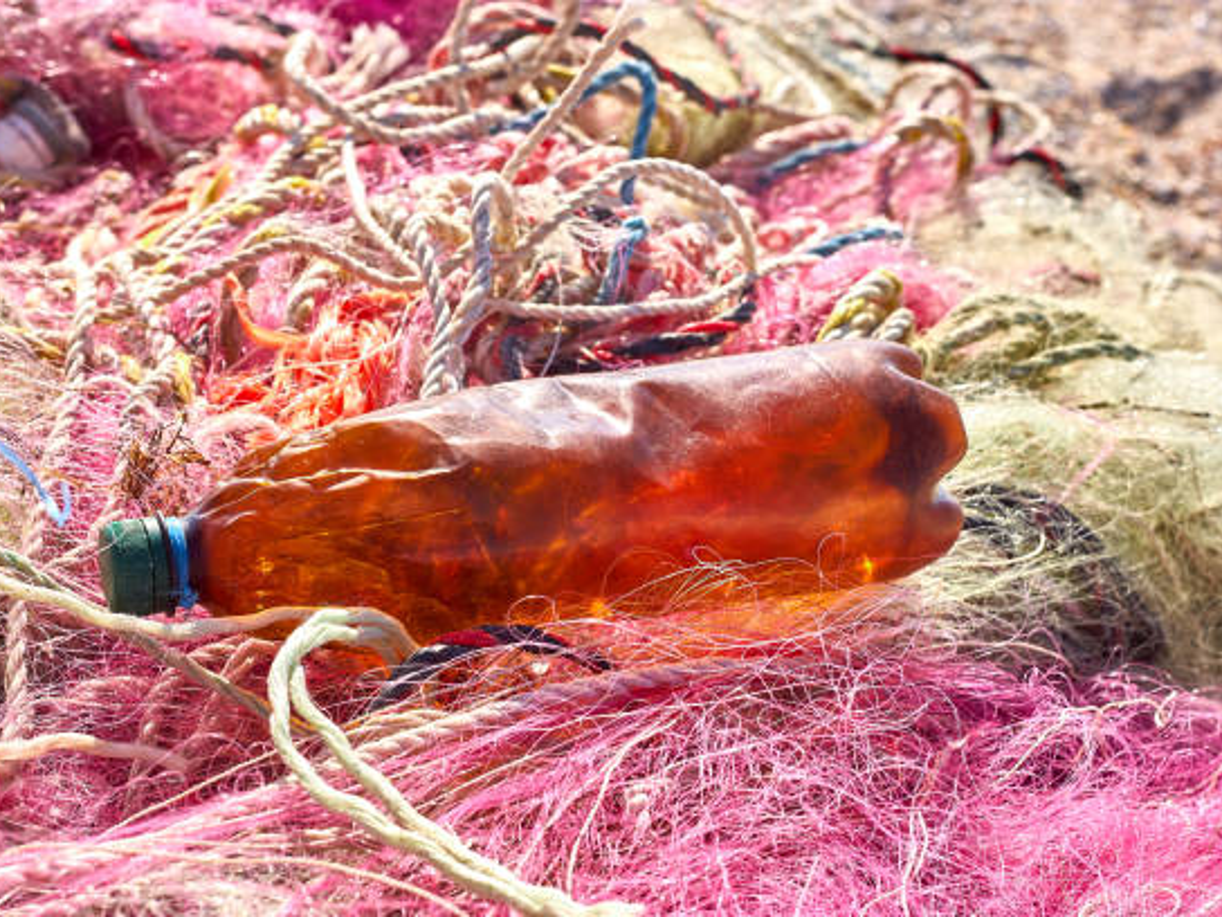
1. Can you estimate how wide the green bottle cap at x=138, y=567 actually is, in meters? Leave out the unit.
0.028
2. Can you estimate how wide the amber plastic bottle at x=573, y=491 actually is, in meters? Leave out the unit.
0.069
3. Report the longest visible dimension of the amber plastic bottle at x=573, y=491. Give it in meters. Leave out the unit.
0.277
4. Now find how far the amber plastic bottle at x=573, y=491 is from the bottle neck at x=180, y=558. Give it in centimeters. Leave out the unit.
12.3
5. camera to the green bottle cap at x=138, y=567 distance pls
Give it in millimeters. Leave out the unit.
577
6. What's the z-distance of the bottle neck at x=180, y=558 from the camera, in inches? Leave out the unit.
23.0
